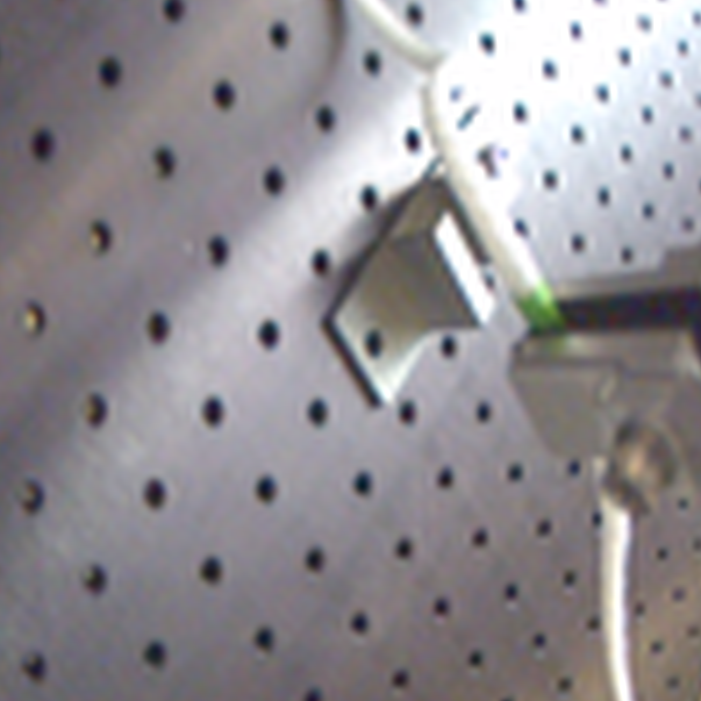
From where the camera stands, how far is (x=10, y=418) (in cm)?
18.1

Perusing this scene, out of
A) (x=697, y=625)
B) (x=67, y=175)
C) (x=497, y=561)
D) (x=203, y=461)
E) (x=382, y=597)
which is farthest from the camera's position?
(x=697, y=625)

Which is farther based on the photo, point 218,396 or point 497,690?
point 497,690

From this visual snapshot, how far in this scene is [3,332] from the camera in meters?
0.180

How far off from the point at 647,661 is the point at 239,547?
220 mm

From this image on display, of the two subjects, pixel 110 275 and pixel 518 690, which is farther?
pixel 518 690

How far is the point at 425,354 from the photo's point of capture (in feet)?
0.835

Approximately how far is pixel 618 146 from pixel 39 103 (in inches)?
9.48

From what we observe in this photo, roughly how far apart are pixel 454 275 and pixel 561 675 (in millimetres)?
150

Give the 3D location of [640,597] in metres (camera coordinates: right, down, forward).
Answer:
(0.135, 0.087, 0.326)

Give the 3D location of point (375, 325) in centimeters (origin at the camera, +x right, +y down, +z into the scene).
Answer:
(0.8, -0.6, 23.9)

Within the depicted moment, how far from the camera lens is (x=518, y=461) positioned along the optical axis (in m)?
0.280

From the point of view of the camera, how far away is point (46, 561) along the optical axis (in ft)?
0.609

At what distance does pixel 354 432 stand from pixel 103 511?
3.24 inches

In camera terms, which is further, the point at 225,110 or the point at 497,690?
the point at 497,690

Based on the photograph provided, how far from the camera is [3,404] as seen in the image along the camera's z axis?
0.180 metres

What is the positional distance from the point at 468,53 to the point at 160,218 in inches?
4.97

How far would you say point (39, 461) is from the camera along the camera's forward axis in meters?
0.185

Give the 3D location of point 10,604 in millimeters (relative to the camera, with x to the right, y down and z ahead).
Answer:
(-89, 50, 180)

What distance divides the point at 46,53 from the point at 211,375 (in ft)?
0.269

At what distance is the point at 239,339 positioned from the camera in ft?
0.713

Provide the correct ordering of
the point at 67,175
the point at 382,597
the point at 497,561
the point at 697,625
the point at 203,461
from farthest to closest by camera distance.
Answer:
1. the point at 697,625
2. the point at 497,561
3. the point at 382,597
4. the point at 203,461
5. the point at 67,175

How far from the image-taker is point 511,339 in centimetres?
27.7
